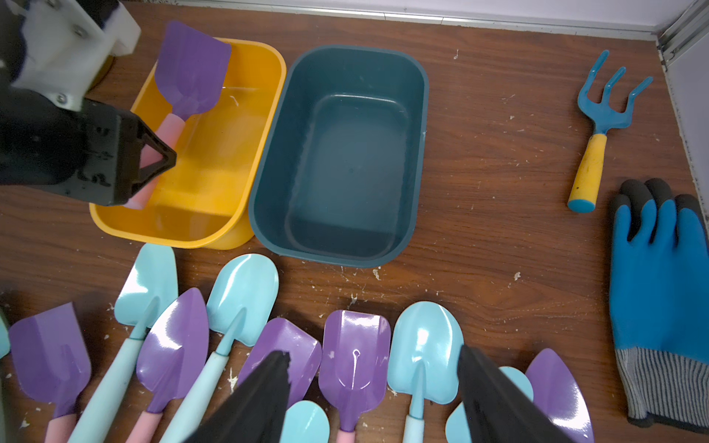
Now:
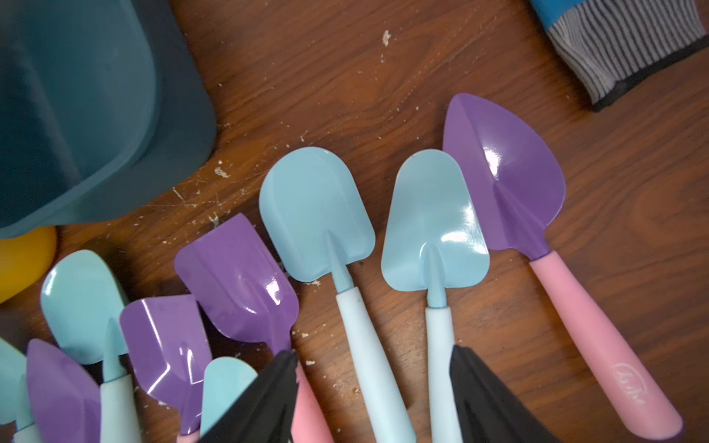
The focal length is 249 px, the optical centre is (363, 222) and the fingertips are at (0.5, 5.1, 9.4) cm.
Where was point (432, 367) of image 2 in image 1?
out of view
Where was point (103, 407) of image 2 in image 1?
[205, 372]
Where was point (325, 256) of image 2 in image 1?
[411, 379]
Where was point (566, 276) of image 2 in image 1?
out of view
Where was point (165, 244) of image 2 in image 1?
[312, 288]
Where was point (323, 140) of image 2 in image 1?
[449, 304]
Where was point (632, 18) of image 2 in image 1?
[669, 382]
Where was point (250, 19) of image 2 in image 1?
[444, 206]
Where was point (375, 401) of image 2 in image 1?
out of view
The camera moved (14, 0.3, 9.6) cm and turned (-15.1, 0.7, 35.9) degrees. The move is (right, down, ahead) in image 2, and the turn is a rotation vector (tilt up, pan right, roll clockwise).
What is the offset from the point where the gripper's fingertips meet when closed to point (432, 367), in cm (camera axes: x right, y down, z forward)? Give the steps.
Match in image 1: out of view, so can't triangulate
Depth ≈ 16.9 cm
Right of the camera ≈ 4.6 cm
Down from the camera ≈ 9.2 cm
Offset = (right, down, depth) − fingertips = (4.6, 9.2, 16.9) − (0.5, 5.1, 9.4) = (4.1, 4.1, 7.5) cm
Between the fingers? no
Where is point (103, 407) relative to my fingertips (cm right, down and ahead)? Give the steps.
Match in image 1: (205, 372)
Lens distortion: small
With the camera's turn undone = (205, 372) rotated by (15.1, -0.7, -35.9) degrees = (308, 350)
Shift in x = 308 − 103 = 205 px
Pixels from centre = 308 − 363 = -55 px
Depth = (focal length × move right − pixels from centre × move ahead) ÷ shift = (249 × 14 − (-55) × 9.6) ÷ 205 = (3486 − (-528)) ÷ 205 = 4014 ÷ 205 = 19.6 cm
Right of the camera ≈ -20.5 cm
Down from the camera ≈ 13.6 cm
Offset = (right, down, depth) − fingertips = (-20.5, 13.6, 19.6) − (0.5, 5.1, 9.4) = (-21.0, 8.5, 10.2) cm
Between the fingers? no
